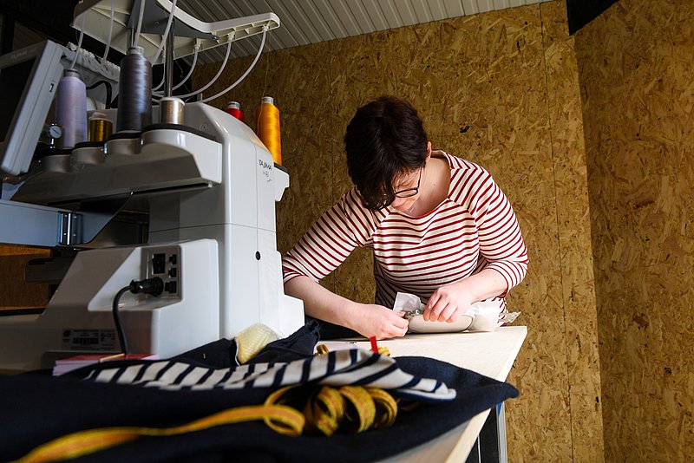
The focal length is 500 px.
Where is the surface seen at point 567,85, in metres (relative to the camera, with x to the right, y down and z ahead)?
(1.29, -0.86, 2.92)

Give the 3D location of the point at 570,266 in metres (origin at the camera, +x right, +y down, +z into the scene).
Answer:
(1.25, 0.20, 2.79)

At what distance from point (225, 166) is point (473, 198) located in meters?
0.81

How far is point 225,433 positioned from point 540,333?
279 cm

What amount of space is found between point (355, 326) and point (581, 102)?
7.67 ft

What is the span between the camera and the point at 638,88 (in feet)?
8.24

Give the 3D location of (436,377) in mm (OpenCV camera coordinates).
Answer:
(102, 166, 566)

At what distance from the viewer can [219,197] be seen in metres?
0.90

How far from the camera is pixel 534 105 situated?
9.76 ft

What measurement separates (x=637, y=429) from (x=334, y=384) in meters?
2.61

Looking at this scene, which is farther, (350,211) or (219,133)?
(350,211)

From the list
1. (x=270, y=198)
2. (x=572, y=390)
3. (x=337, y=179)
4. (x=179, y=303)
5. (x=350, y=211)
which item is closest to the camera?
(x=179, y=303)

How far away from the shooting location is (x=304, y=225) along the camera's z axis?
11.3ft

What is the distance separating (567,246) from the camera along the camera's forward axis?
2.81 metres

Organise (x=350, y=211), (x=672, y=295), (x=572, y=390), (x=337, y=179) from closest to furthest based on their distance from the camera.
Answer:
(x=350, y=211)
(x=672, y=295)
(x=572, y=390)
(x=337, y=179)

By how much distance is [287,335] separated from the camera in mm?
1024

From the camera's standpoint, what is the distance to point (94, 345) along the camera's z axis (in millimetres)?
787

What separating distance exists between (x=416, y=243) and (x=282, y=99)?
94.1 inches

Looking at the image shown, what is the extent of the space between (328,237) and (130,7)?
822mm

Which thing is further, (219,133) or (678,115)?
(678,115)

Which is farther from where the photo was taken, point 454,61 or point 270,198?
point 454,61

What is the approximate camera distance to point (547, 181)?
2.89 m

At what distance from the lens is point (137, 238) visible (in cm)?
111
